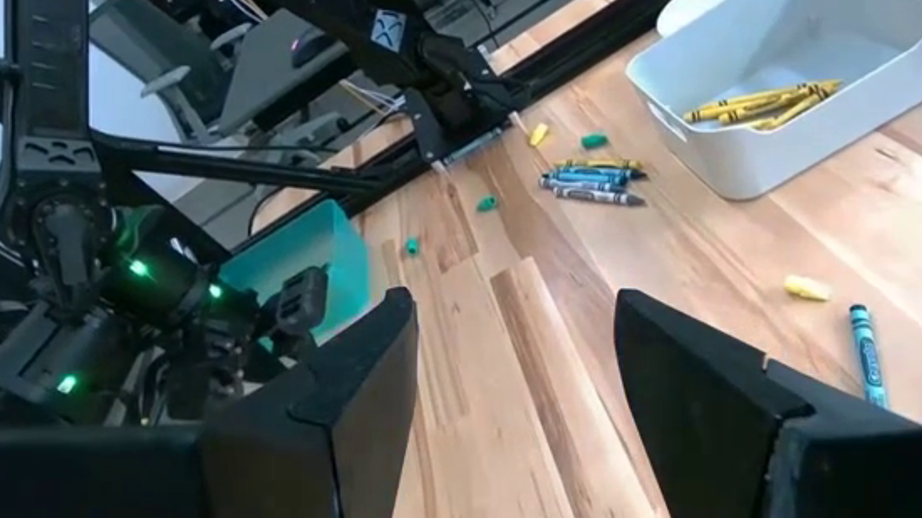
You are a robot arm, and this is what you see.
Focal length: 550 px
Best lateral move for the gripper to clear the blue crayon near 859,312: left.
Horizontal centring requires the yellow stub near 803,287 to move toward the left.
